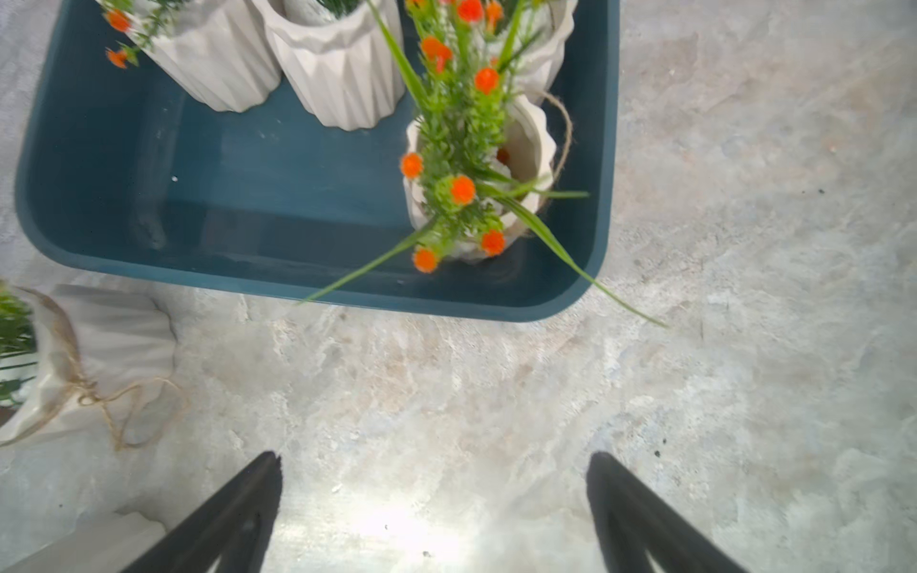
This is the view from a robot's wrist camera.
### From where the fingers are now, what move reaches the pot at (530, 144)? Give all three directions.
right: 5.0 cm, up: 7.4 cm, forward: 14.0 cm

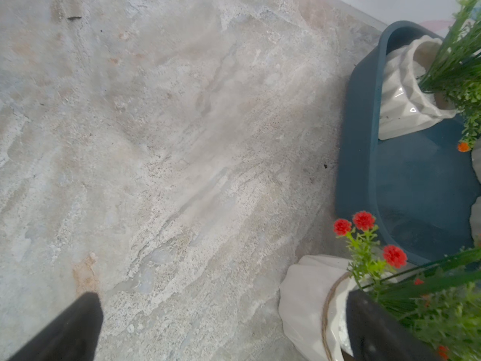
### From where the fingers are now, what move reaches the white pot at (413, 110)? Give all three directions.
right: 20.0 cm, up: 0.7 cm, forward: 19.9 cm

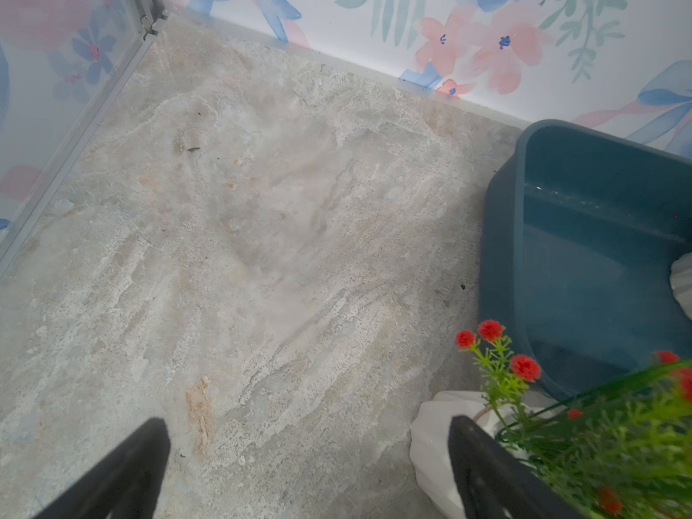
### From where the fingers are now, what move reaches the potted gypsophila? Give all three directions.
right: 12.2 cm, down: 2.0 cm, forward: 0.7 cm

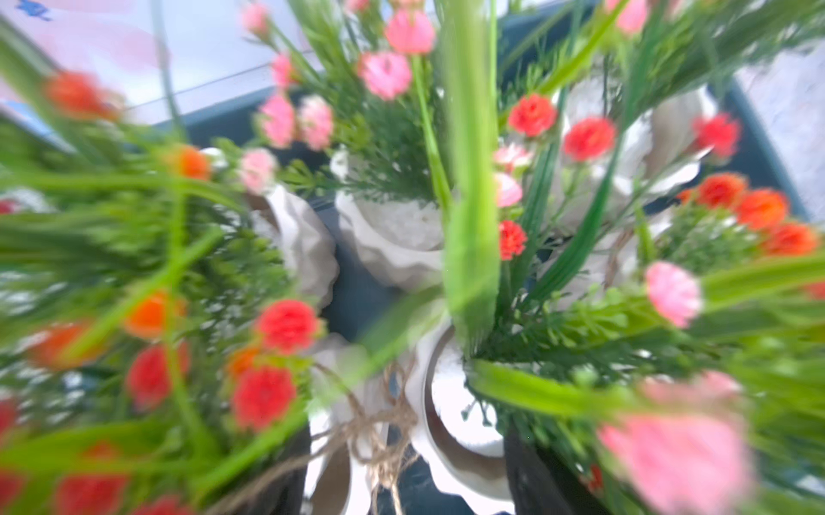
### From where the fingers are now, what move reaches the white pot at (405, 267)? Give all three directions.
left: 0.1 cm, up: 2.6 cm, forward: 5.6 cm

